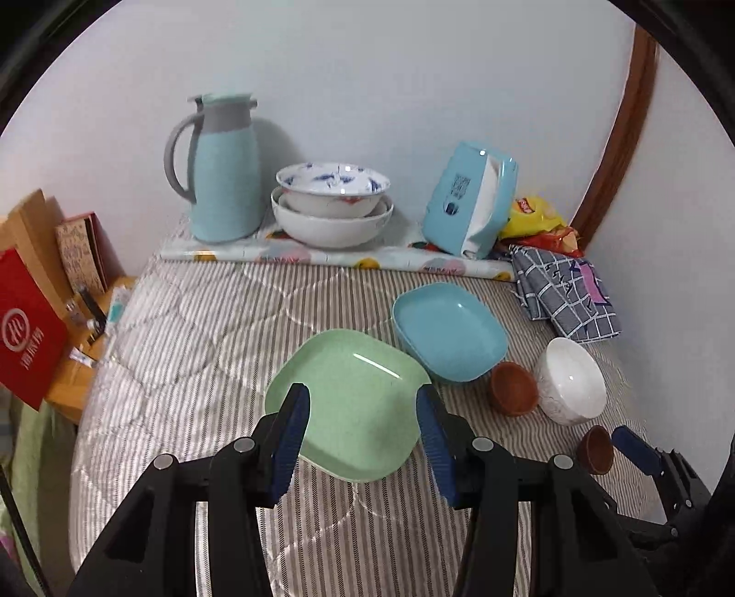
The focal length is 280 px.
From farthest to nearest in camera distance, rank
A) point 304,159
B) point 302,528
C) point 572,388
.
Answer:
point 304,159 > point 572,388 > point 302,528

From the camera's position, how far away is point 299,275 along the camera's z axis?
39.5 centimetres

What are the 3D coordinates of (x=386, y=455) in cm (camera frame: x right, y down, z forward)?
(2.2, 12.7, 24.1)

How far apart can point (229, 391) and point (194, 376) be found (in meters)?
0.047

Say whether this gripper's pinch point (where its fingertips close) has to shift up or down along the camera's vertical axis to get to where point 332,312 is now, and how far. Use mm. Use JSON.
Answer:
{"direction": "up", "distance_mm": 44}

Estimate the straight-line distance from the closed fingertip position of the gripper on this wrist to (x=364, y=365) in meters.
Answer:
0.170

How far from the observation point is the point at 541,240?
19.61 inches

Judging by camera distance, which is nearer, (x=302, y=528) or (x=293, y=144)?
(x=302, y=528)

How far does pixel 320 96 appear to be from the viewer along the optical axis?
37.4 centimetres

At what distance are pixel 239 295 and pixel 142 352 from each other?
15.3 centimetres

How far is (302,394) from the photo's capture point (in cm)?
11.0

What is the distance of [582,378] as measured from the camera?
0.307m

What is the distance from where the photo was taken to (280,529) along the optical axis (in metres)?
0.189

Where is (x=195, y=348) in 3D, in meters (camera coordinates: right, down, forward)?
(-0.198, 0.034, 0.290)

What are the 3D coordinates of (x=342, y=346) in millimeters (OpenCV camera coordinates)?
(-22, 28, 303)

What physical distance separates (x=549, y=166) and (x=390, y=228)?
438 millimetres

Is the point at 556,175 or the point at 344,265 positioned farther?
the point at 556,175

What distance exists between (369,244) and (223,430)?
0.355 m

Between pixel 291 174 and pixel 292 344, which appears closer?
pixel 292 344

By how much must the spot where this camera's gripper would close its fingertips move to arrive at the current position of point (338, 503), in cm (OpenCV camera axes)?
(-2.2, 12.9, 8.3)

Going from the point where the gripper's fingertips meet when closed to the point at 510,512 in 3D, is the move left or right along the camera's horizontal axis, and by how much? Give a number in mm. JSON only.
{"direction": "right", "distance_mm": 35}

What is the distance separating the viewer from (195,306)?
32.8cm

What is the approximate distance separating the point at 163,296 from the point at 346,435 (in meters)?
0.311

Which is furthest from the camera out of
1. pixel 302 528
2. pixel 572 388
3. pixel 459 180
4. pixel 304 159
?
pixel 304 159

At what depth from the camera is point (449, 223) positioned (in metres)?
0.451

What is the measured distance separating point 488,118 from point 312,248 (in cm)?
44.0

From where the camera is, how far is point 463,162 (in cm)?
39.2
